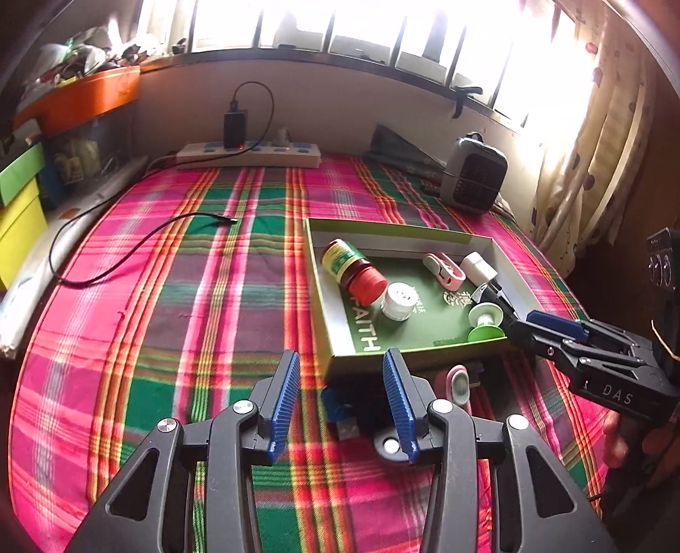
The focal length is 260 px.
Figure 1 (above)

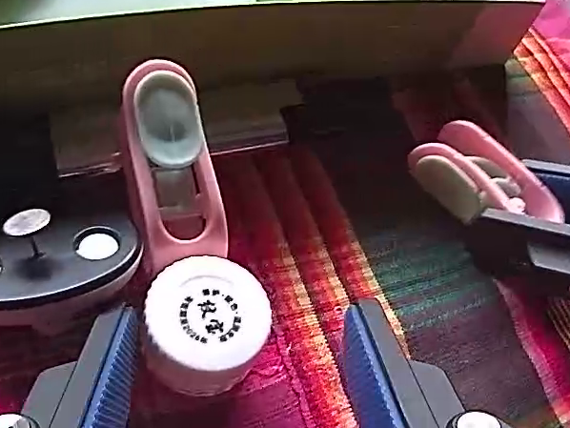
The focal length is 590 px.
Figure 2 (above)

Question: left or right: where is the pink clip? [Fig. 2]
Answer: left

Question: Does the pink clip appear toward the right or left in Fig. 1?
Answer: right

